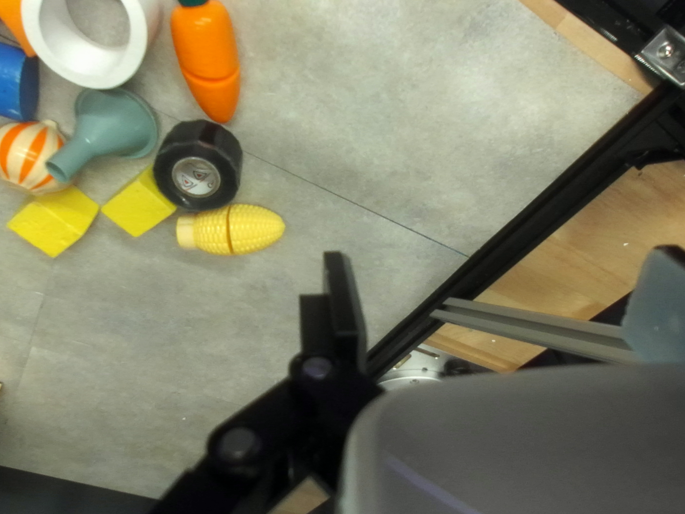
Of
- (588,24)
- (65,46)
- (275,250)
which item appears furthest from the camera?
(275,250)

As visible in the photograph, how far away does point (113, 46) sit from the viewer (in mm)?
297

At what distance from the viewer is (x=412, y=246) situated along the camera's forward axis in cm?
41.6

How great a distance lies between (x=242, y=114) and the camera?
333 millimetres

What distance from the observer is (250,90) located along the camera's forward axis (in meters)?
0.322

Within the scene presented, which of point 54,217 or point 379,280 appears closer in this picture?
point 54,217

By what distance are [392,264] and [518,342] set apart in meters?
0.153

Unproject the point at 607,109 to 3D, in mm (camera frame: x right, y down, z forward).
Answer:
(168, -94, 339)

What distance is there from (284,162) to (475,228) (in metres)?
0.156

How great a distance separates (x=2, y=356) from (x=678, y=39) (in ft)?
2.023

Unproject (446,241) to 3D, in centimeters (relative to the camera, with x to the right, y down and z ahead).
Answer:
(8.2, -1.3, 41.3)

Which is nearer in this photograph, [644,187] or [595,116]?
[595,116]

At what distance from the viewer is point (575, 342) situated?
29.9 centimetres

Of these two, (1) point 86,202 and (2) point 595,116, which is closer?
(2) point 595,116

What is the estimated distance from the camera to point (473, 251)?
1.385 ft

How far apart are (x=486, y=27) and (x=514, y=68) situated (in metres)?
0.033

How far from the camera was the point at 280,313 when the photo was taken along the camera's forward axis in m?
0.468

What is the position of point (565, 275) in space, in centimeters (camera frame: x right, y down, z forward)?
(18.2, 1.5, 43.5)

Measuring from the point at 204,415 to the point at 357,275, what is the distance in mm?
286

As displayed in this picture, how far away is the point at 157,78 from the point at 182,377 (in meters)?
0.331

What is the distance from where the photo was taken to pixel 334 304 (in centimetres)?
12.0

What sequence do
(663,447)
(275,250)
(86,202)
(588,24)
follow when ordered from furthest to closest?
(275,250) → (86,202) → (588,24) → (663,447)

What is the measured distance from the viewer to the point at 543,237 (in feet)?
1.266
